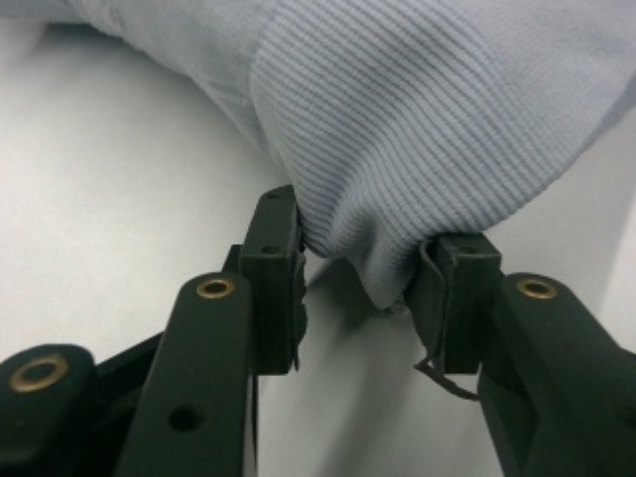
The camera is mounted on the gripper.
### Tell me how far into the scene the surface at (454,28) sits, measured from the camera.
7.3cm or so.

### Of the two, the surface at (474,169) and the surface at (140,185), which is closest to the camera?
Going with the surface at (474,169).

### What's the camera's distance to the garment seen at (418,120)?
Roughly 7.7cm from the viewpoint.

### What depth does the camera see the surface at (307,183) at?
Looks like 8.9cm.

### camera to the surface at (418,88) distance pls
Around 7.7cm.

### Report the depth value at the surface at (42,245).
Roughly 13.0cm from the viewpoint.

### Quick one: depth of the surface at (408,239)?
Looks like 8.2cm.

